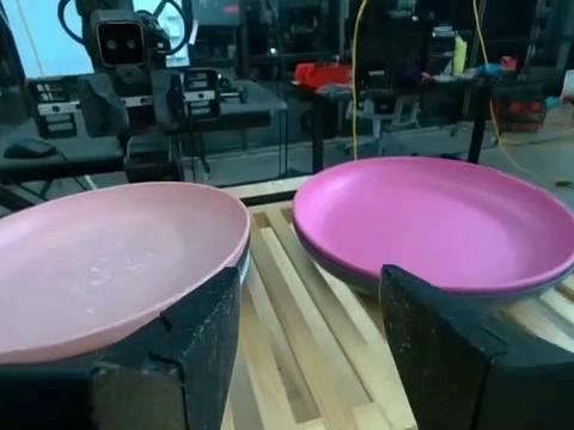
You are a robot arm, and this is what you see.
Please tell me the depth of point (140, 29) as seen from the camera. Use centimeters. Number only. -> 38.4
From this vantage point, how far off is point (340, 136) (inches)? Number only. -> 134.3
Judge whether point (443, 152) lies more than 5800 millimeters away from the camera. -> No.
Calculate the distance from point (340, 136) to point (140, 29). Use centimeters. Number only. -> 312.9
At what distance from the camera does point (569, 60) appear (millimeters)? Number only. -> 4151
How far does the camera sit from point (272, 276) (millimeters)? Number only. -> 282
